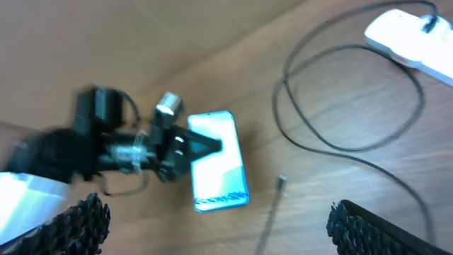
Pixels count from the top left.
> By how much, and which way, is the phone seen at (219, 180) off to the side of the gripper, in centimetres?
Just about 0.8 cm to the left.
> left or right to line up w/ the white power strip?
Right, judging by the image.
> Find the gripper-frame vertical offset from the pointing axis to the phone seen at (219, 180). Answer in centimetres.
It's 13.7 cm down in the gripper's frame.
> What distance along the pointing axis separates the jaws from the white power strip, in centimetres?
Roughly 28.0 cm.
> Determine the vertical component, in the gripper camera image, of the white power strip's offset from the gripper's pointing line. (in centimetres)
Should be 3.6 cm up.
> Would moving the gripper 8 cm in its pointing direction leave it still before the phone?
yes
